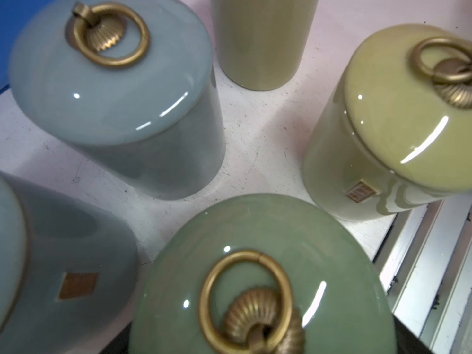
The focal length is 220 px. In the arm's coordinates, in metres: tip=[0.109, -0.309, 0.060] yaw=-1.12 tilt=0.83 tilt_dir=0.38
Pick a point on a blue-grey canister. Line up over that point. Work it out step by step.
Blue-grey canister: at (46, 262)
Where the gripper would land: (256, 293)
Gap right in the image: about -0.075 m
Gap up in the image: about 0.016 m
Image right, in the arm's axes = (cos(yaw), sin(yaw)) = (cos(-1.12), sin(-1.12)) = (0.436, -0.900)
Image up, in the arm's axes = (-sin(yaw), cos(yaw)) = (0.900, 0.436)
Move = gap right * image right + gap up * image up = -0.075 * (0.436, -0.900) + 0.016 * (0.900, 0.436) = (-0.018, 0.074) m
Goal = tip + move = (0.109, -0.309) + (-0.018, 0.074) = (0.091, -0.235) m
Length of the move = sqrt((-0.018)^2 + 0.074^2) = 0.076 m
Already lined up (within 0.02 m)? 0.076 >= 0.02, so no
